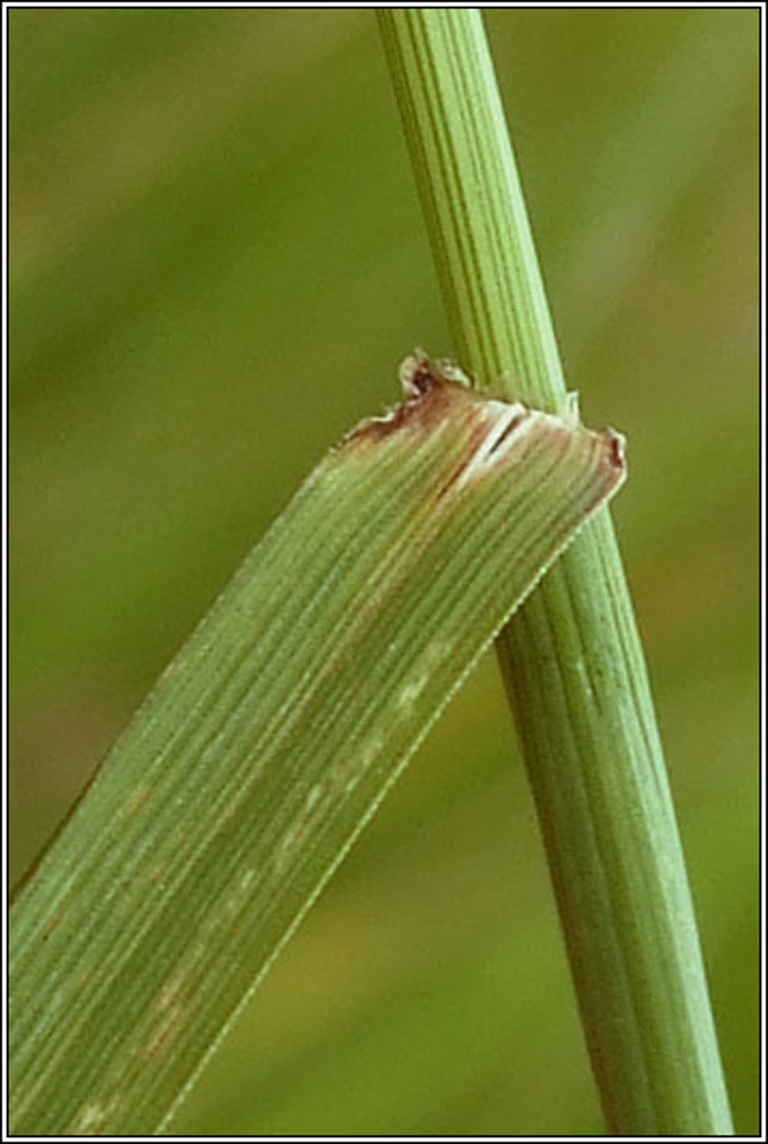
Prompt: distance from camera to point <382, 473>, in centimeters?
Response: 4.3 cm

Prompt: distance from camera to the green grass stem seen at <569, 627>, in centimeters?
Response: 4.5 cm

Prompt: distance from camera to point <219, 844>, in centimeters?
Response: 4.2 cm

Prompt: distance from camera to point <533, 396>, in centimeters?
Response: 4.3 cm

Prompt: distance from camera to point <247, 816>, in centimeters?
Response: 4.2 cm

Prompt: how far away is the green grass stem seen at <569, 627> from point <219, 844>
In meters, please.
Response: 0.009 m

